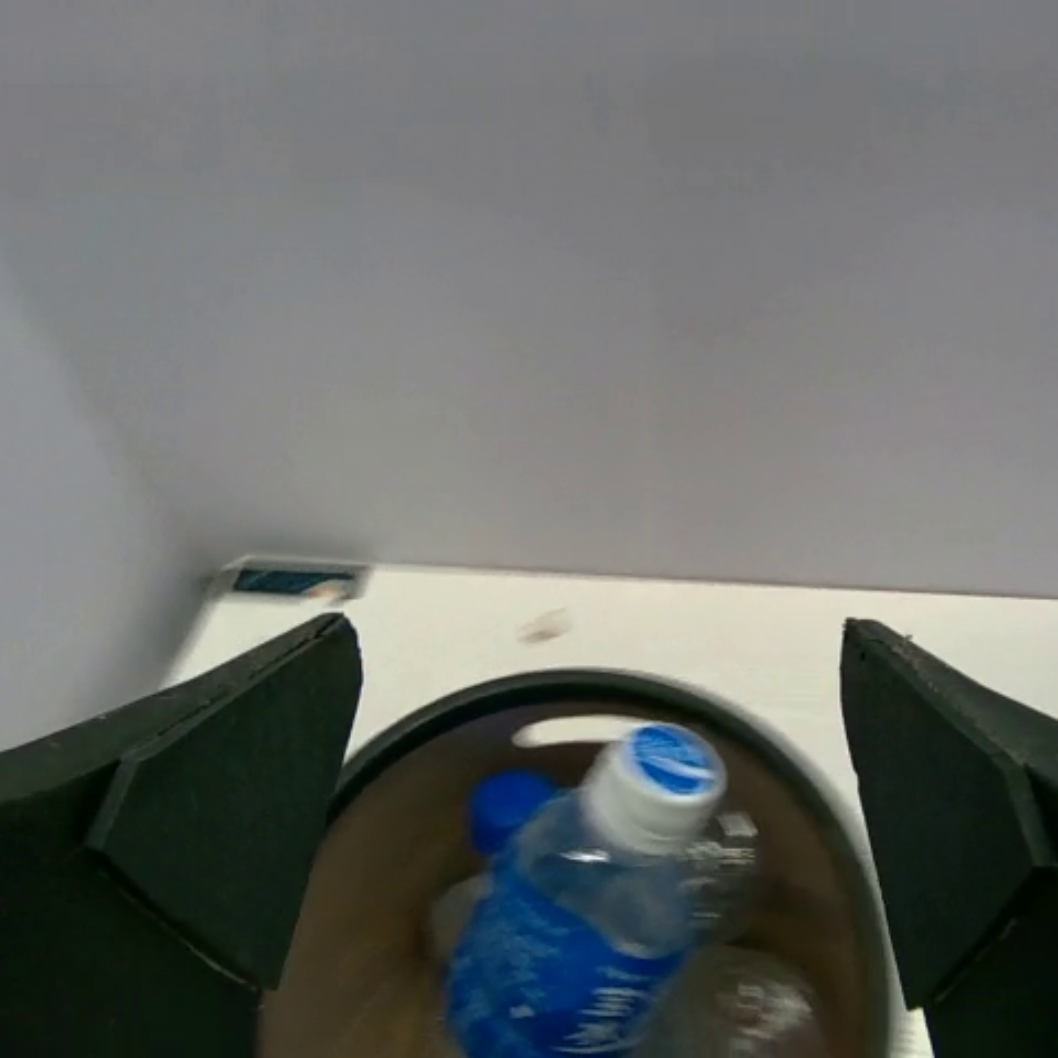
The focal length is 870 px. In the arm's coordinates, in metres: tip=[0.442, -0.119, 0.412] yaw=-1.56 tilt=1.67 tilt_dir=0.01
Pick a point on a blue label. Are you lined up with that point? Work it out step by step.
Blue label: at (574, 924)
Going straight down, the gripper lands at: (609, 934)
Gap right in the picture ≈ -0.010 m
Gap up in the picture ≈ 0.002 m
Picture right, in the arm's axes = (cos(yaw), sin(yaw)) = (cos(-1.56), sin(-1.56)) = (0.011, -1.000)
Picture up, in the arm's axes = (-sin(yaw), cos(yaw)) = (1.000, 0.011)
Move = gap right × picture right + gap up × picture up = -0.010 × (0.011, -1.000) + 0.002 × (1.000, 0.011) = (0.002, 0.010) m
New position = tip + move = (0.442, -0.119) + (0.002, 0.010) = (0.444, -0.109) m
Length of the move = √(0.002² + 0.010²) = 0.010 m
Lined up (within 0.02 m)? 0.010 < 0.02, so yes
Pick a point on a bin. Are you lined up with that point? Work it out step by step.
Bin: at (821, 805)
Going straight down, the gripper lands at: (609, 934)
Gap right in the picture ≈ 0.071 m
Gap up in the picture ≈ 0.050 m
Picture right, in the arm's axes = (cos(yaw), sin(yaw)) = (cos(-1.56), sin(-1.56)) = (0.011, -1.000)
Picture up, in the arm's axes = (-sin(yaw), cos(yaw)) = (1.000, 0.011)
Move = gap right × picture right + gap up × picture up = 0.071 × (0.011, -1.000) + 0.050 × (1.000, 0.011) = (0.051, -0.070) m
New position = tip + move = (0.442, -0.119) + (0.051, -0.070) = (0.493, -0.189) m
Length of the move = √(0.051² + (-0.070)²) = 0.087 m
Lined up (within 0.02 m)? 0.087 ≥ 0.02, so no
